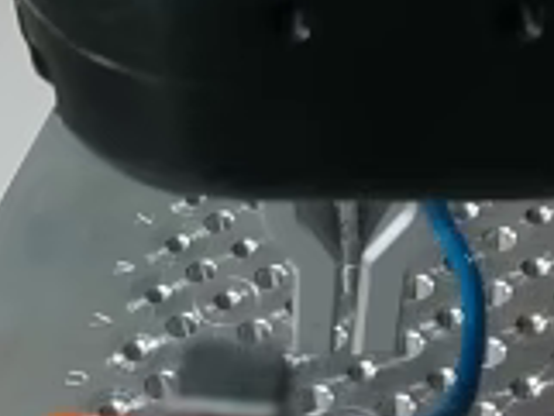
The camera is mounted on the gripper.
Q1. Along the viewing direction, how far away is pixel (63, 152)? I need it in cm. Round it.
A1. Its depth is about 34 centimetres.

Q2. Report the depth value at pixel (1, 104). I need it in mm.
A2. Pixel (1, 104) sits about 1560 millimetres away.

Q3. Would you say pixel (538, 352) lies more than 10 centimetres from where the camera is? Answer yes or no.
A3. yes

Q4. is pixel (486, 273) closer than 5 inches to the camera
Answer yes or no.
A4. no

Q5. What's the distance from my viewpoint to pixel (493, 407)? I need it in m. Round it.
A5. 0.24 metres or so.

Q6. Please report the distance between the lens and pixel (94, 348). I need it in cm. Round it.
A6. I'd say 27 centimetres.

